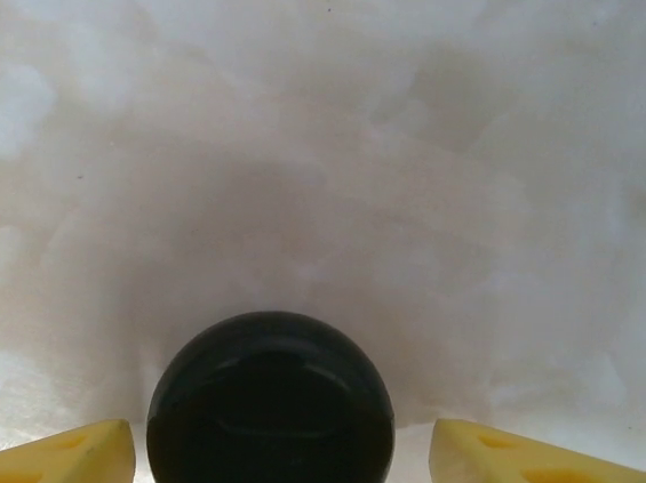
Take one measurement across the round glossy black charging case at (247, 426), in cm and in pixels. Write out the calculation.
Real size ≈ 4.7 cm
Opposite edges: (148, 426), (393, 426)
Size in the image = 393 - 148 = 245 px
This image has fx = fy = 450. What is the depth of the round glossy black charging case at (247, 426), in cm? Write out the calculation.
Depth = focal length · real size / size in the image = 450 · 4.7 / 245 = 8.6 cm
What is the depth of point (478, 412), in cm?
10.6
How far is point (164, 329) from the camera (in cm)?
9.9
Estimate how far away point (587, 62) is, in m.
0.097
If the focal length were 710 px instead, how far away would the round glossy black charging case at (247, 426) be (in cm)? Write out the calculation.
Depth = focal length · real size / size in the image = 710 · 4.7 / 245 = 13.6 cm
